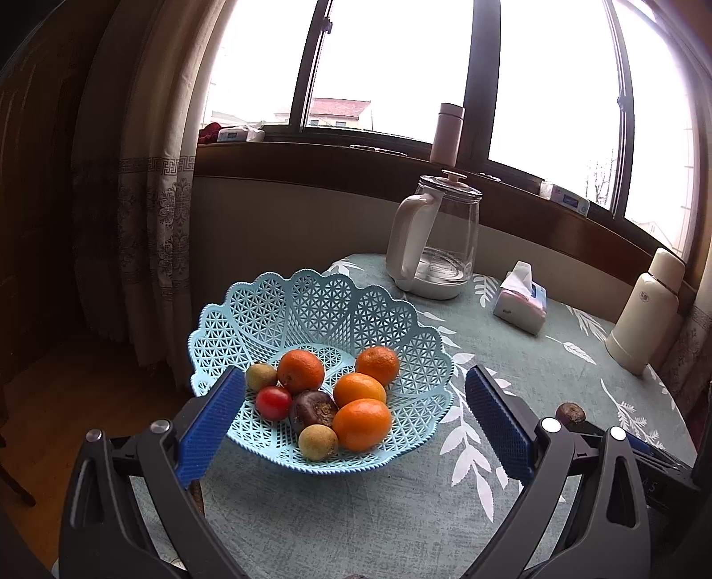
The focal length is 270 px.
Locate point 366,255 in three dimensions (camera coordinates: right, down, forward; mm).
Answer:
(27, -76, 570)

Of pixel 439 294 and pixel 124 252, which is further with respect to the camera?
pixel 124 252

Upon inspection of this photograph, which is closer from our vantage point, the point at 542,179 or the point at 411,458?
the point at 411,458

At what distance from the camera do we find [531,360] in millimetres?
314

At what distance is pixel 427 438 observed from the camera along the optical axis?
150 mm

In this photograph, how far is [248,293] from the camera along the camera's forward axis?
10.08 inches

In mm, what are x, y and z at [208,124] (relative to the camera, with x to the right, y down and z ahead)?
(-531, -614, 762)

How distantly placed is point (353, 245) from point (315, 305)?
42.4 centimetres

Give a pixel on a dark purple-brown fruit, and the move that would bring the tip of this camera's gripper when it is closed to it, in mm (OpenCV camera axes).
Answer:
(314, 408), offset (-28, 49, 54)

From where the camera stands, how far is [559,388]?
27.0 cm

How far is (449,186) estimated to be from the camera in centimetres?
38.0

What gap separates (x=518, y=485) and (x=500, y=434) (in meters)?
0.171

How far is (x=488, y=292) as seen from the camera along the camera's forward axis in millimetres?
494

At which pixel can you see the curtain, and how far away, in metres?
(147, 201), 0.673 metres

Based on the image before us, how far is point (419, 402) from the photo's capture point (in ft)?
0.682

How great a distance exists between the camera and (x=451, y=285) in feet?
1.418

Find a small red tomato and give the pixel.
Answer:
(273,402)

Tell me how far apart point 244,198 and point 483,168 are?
27.40 inches

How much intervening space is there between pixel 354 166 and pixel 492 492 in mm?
672
